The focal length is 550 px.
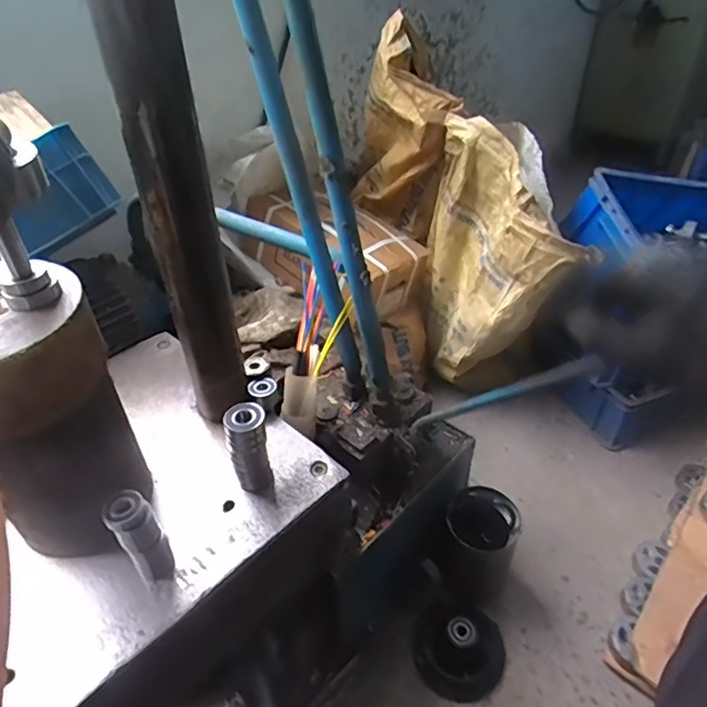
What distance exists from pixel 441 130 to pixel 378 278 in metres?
0.313

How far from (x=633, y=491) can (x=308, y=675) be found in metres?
0.758

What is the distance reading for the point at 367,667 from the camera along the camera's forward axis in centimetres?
86.8

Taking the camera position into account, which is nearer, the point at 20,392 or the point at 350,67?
the point at 20,392

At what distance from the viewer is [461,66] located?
1799 mm

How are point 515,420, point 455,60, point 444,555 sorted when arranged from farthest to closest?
1. point 455,60
2. point 515,420
3. point 444,555

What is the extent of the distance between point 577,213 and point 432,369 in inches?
18.77

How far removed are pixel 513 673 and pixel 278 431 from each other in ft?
1.890

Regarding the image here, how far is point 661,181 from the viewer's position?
47.14 inches

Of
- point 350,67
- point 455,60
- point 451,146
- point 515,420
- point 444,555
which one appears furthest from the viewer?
point 455,60

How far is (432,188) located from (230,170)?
0.461 meters

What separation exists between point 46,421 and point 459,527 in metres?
0.686

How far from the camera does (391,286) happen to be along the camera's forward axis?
4.077 ft

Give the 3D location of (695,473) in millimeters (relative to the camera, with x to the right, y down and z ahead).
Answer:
(717, 253, 1154)

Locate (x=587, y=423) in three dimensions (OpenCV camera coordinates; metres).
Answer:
(0.539, 0.162, 1.267)

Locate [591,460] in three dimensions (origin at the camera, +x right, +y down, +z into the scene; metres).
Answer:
(0.522, 0.234, 1.208)

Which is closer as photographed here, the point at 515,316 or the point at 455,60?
the point at 515,316

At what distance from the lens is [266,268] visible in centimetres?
127.2

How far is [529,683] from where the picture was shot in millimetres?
861

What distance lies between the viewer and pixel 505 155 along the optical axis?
3.332 feet

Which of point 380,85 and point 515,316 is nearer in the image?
point 515,316

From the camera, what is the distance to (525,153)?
3.677 feet

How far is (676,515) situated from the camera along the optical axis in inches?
40.76
